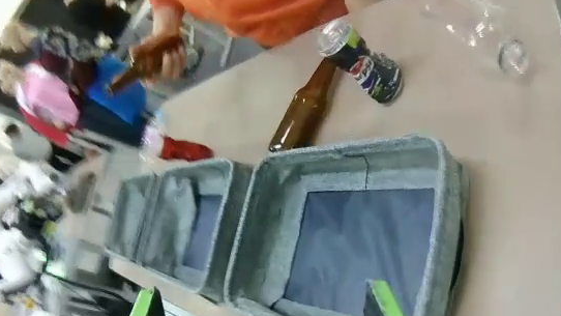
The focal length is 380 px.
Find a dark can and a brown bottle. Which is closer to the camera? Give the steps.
Dark can: at (379, 75), depth ≈ 47.6 cm
Brown bottle: at (300, 123), depth ≈ 58.5 cm
Compare the depths: 47.6 < 58.5
Closer: dark can
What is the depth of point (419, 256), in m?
0.391
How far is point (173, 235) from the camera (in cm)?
79.7
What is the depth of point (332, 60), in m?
0.452
